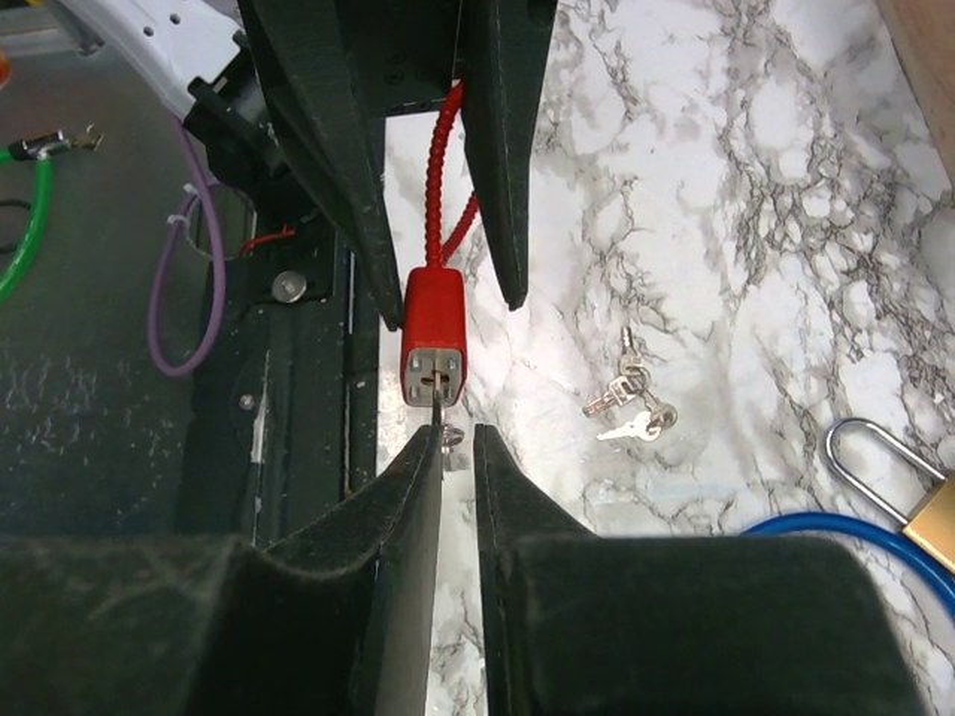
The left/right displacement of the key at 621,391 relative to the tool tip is 11.0 cm right.
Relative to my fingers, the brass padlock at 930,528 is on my right.
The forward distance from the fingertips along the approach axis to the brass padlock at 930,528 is 6.9 cm.
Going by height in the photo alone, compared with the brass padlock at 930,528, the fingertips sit higher.
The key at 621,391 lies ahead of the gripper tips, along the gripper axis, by 17.8 cm.
